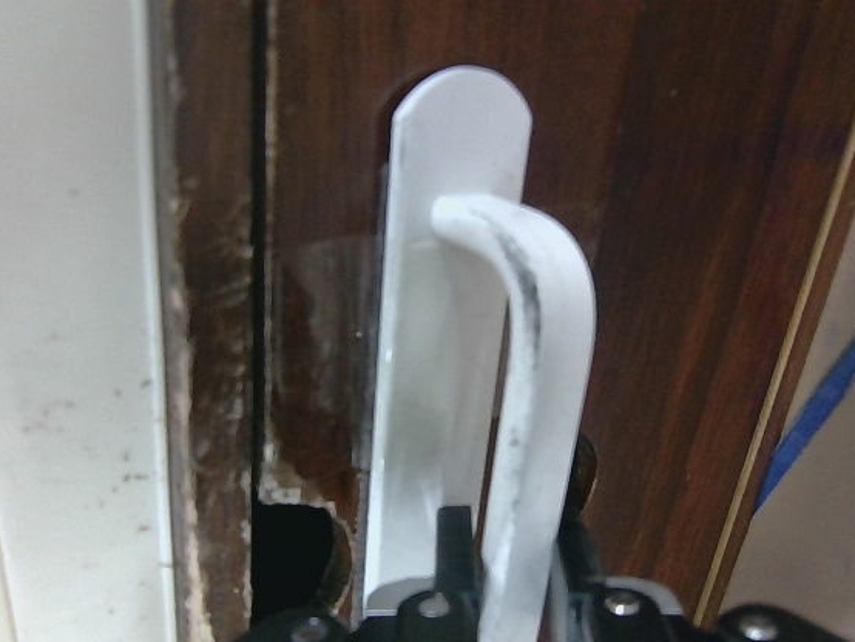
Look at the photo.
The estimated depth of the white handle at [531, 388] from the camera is 11.6cm.
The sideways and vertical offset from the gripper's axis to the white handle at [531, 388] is 0.1cm to the right and 4.3cm up.
